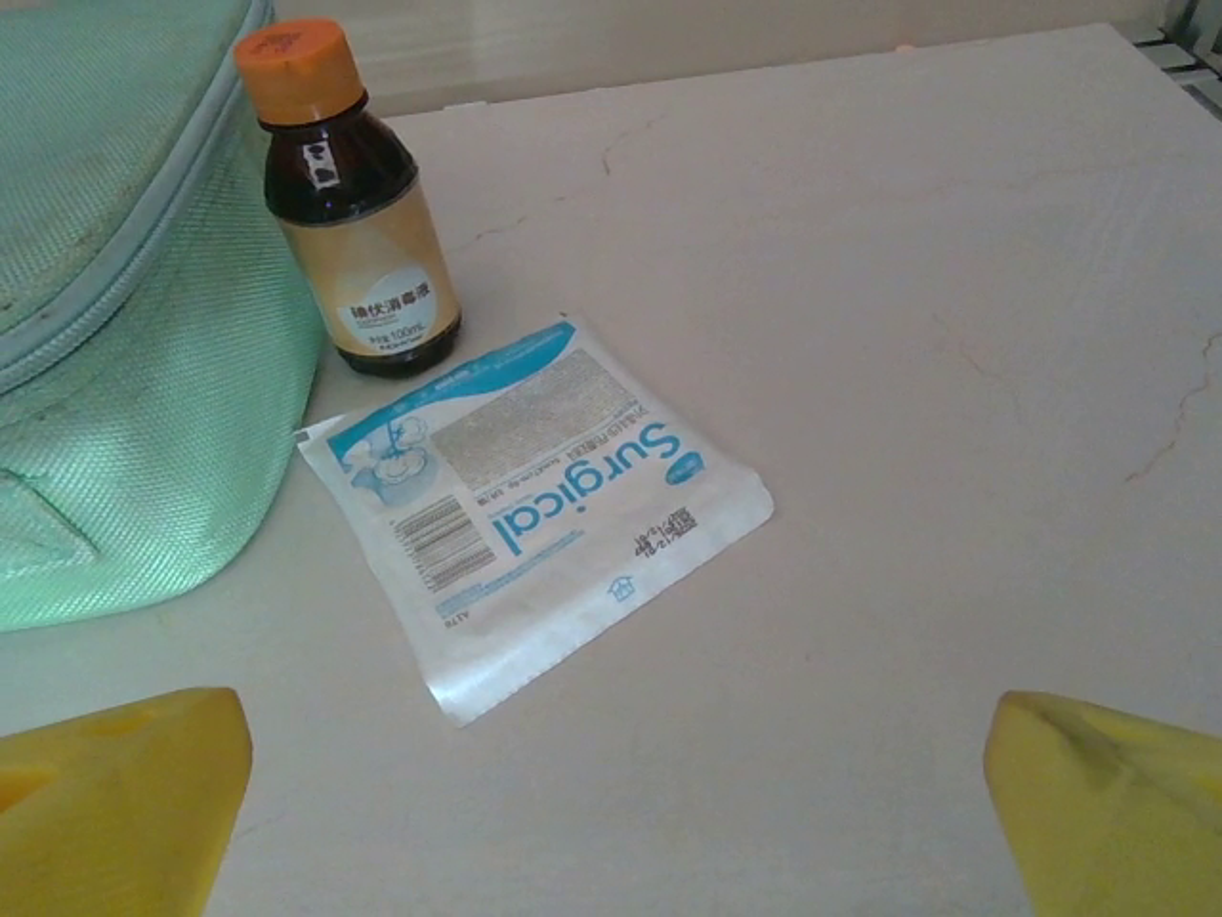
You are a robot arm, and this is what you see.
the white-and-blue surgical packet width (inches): 3.7
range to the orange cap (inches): 7.2
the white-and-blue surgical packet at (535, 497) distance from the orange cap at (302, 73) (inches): 4.8
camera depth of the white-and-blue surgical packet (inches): 8.1
